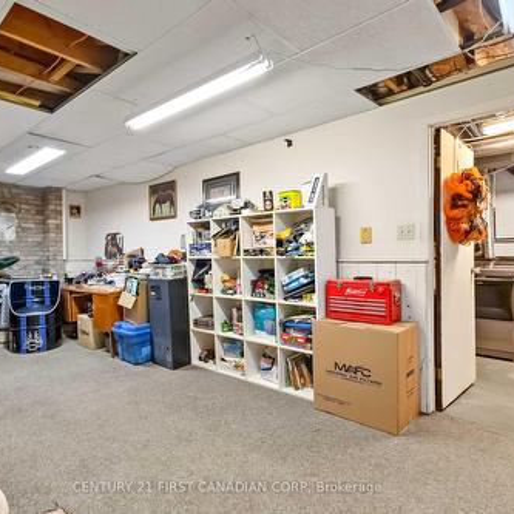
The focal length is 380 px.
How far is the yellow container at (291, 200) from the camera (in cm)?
335.7
